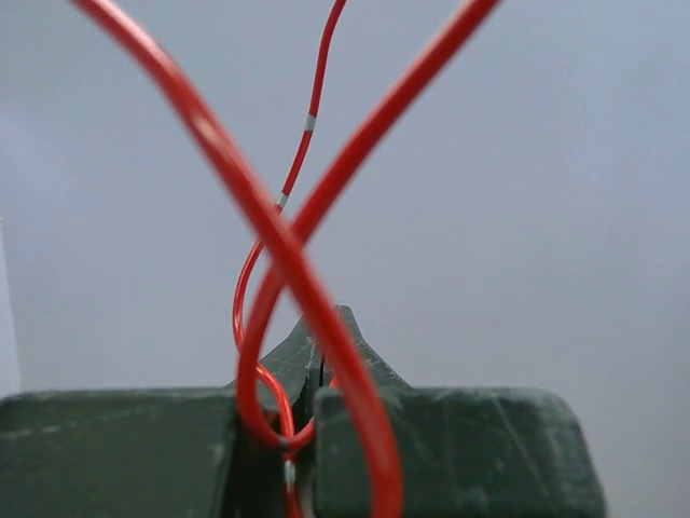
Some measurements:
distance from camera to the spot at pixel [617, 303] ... 57.9 cm.
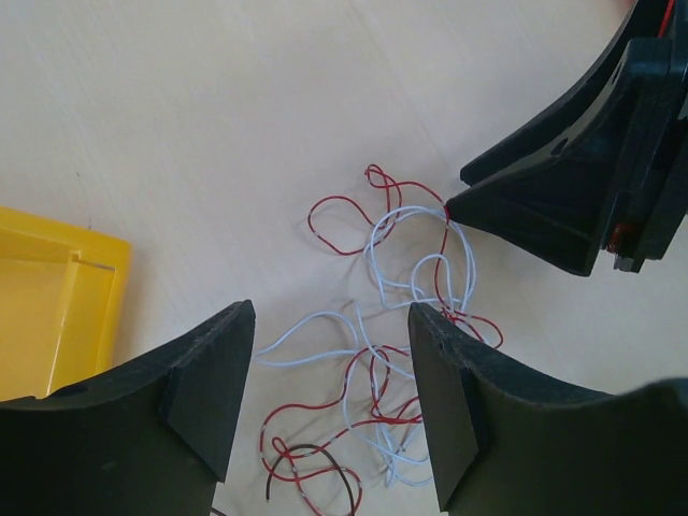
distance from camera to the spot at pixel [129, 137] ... 24.6 cm.
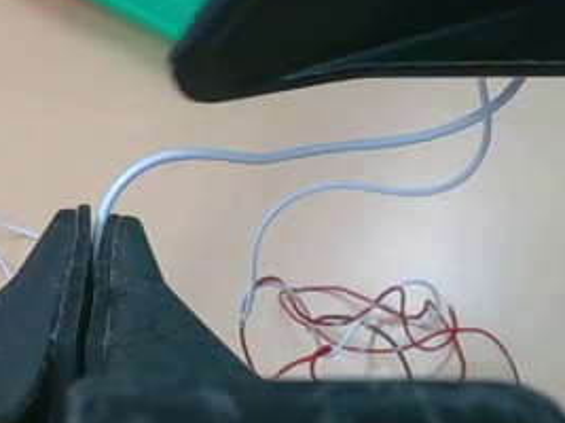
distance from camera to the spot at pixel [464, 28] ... 13.5 cm.
